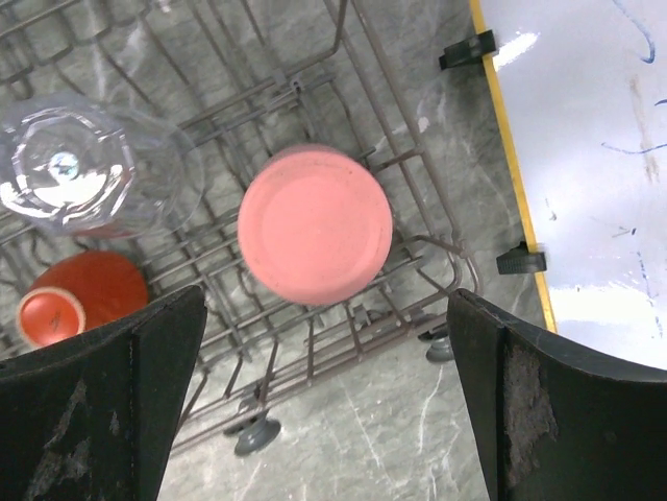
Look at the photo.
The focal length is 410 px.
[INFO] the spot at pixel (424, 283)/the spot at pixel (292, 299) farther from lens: The spot at pixel (424, 283).
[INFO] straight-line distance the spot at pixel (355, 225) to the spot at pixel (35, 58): 10.6 in.
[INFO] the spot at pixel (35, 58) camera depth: 10.8 in.
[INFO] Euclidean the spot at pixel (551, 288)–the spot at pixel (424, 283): 3.4 in.
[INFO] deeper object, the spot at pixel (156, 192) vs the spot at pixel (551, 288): The spot at pixel (551, 288).
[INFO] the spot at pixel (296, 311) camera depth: 12.0 in.
